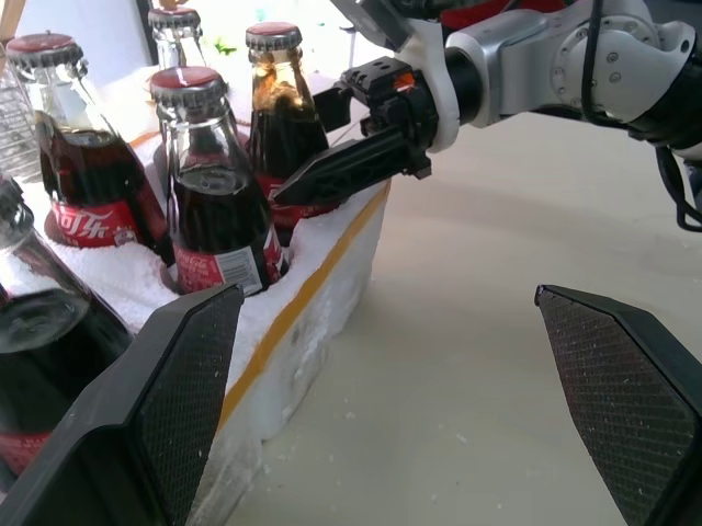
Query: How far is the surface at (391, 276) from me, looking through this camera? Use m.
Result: Roughly 0.349 metres
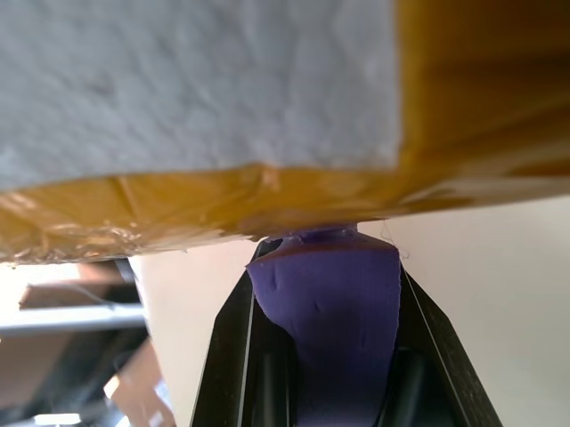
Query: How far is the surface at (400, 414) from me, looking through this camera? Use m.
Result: Roughly 0.058 metres
